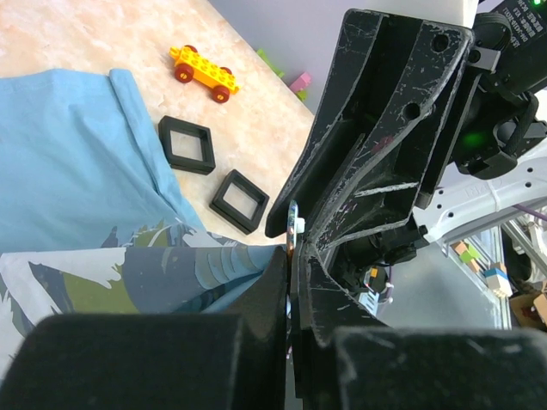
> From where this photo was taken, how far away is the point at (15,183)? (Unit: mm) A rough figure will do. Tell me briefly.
Depth: 370 millimetres.
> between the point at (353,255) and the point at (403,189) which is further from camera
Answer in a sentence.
It's the point at (353,255).
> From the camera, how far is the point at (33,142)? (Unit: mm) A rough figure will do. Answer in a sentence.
Its depth is about 394 millimetres.
